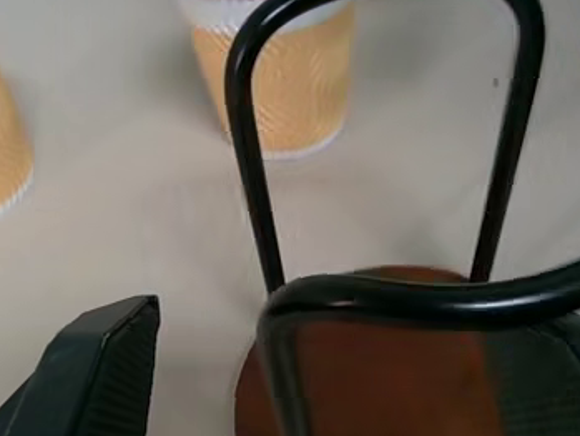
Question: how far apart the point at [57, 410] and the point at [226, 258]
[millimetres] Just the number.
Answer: 185

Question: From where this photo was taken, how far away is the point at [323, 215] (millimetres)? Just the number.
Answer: 262

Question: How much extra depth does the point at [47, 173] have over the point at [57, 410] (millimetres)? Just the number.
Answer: 226

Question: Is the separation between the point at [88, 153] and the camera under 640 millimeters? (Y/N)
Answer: Y.

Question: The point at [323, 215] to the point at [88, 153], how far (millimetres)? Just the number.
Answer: 115

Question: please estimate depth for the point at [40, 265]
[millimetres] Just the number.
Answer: 257

